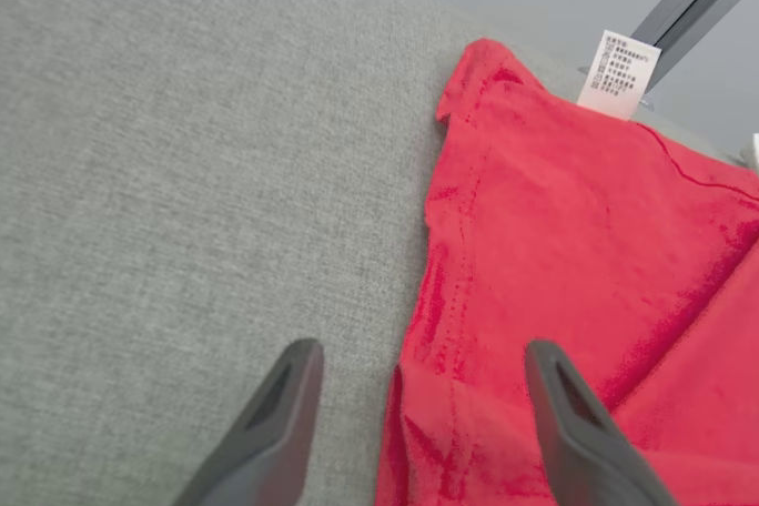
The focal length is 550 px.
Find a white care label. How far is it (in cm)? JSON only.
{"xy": [621, 69], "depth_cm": 22.8}
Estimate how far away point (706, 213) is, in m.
0.25
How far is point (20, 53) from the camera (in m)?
0.14
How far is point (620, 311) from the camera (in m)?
0.20
